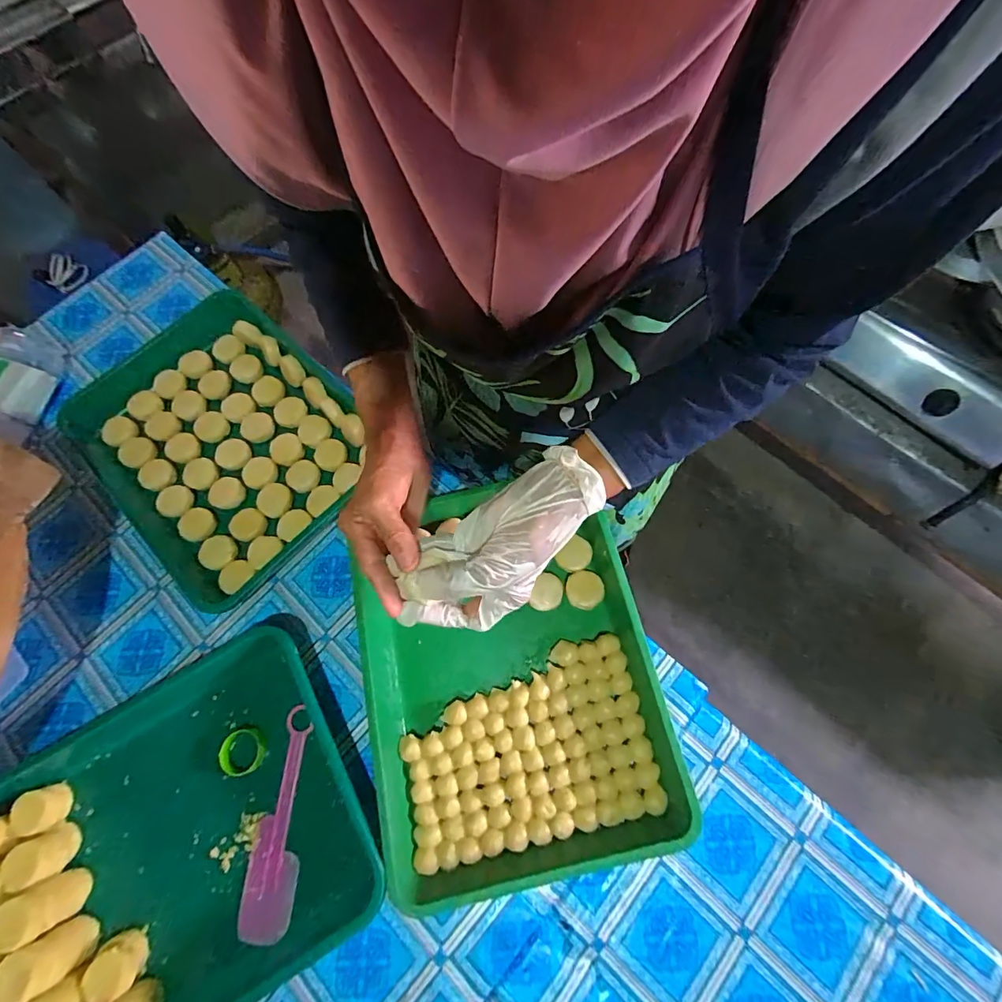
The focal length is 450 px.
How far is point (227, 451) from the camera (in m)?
0.539
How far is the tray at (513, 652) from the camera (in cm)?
45.5
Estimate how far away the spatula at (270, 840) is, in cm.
43.6
